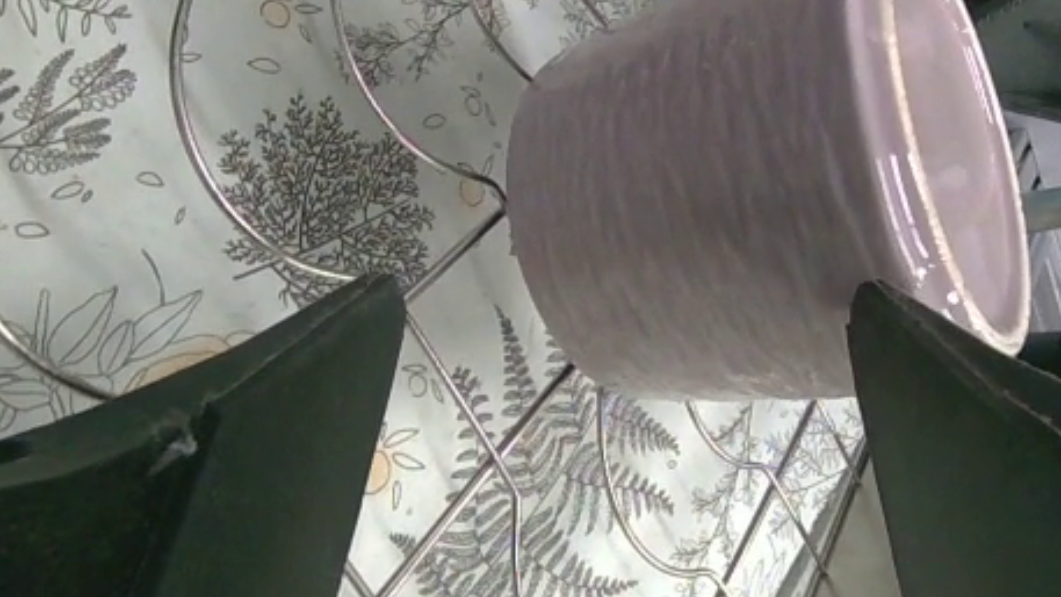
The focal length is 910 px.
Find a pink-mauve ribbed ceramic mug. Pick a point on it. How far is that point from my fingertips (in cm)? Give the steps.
Where the fingertips would meet: pixel (615, 299), depth ≈ 14.9 cm
Pink-mauve ribbed ceramic mug: pixel (783, 138), depth ≈ 16.0 cm
Ahead = object depth - fingertip depth = 16.0 - 14.9 = 1.1 cm
Right of the fingertips ≈ 2.9 cm
Down from the fingertips ≈ -2.7 cm
Total distance = √(ahead² + right² + down²) = √(1.1² + 2.9² + (-2.7)²) = 4.1 cm
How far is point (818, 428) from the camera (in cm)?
39.4
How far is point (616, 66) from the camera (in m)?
0.192
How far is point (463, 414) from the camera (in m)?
0.244
